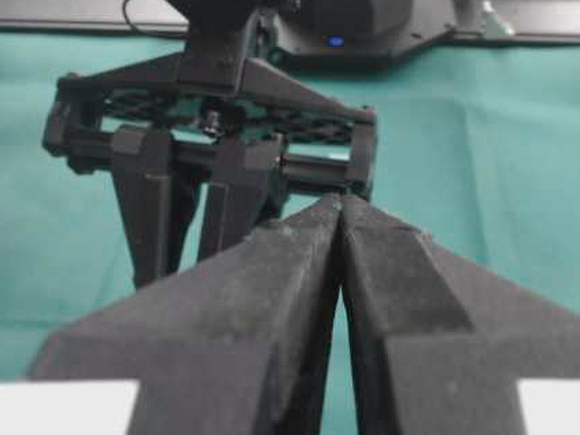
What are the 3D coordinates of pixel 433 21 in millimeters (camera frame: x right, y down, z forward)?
(122, -166, 730)

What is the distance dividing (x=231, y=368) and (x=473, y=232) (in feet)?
1.594

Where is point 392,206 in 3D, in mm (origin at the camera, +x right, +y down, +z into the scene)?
(65, -7, 550)

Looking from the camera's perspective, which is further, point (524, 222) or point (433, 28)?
point (433, 28)

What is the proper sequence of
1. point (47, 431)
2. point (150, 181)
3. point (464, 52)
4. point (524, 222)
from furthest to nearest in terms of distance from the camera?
point (464, 52)
point (524, 222)
point (150, 181)
point (47, 431)

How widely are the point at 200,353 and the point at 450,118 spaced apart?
58.9cm

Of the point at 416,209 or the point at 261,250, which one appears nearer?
the point at 261,250

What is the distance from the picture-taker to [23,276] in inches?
19.81

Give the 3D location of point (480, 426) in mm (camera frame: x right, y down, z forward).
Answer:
(12, 13, 55)

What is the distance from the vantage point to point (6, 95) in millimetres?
644

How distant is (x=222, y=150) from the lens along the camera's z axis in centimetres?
32.1

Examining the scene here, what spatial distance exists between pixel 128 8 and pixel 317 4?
0.169 metres

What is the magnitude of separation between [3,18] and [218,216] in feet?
1.624

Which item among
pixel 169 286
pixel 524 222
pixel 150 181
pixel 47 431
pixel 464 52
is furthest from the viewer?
pixel 464 52

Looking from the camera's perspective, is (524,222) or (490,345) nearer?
(490,345)

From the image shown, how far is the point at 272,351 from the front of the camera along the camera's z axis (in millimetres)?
63

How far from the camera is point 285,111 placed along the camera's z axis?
0.335m

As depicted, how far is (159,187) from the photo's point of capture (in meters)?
0.324

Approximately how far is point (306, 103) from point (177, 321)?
0.270m

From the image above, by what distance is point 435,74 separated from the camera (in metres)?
0.681

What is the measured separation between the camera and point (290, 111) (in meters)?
0.335

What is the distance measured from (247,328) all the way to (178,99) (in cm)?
28.3

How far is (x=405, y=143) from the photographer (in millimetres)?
606
